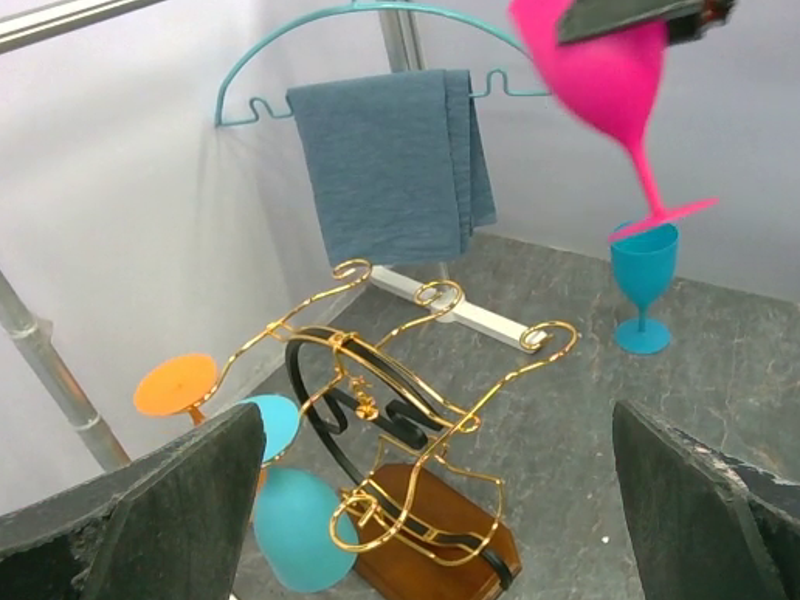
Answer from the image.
Give your best guess for how wide the towel is. Measure in metres. Answer in a sentence.
Answer: The towel is roughly 0.217 meters across.
